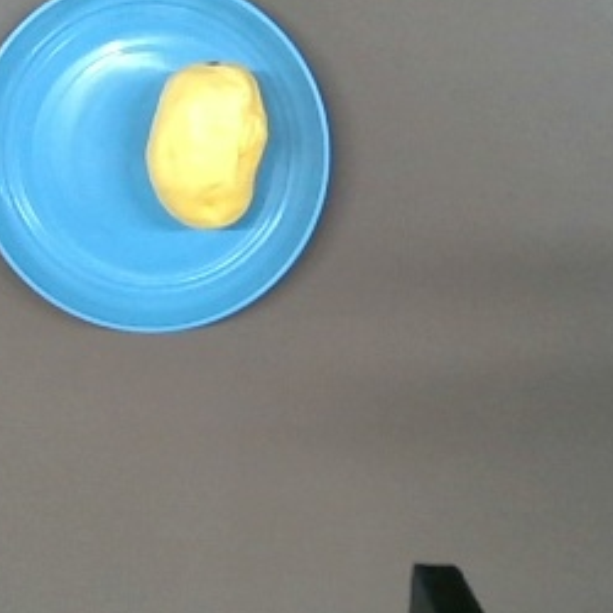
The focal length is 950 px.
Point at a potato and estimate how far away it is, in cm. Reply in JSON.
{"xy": [204, 145], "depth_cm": 49.1}
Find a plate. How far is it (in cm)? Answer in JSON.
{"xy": [55, 177], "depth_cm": 53.9}
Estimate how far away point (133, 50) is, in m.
0.528
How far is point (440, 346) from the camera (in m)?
0.558
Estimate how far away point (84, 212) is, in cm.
54.3
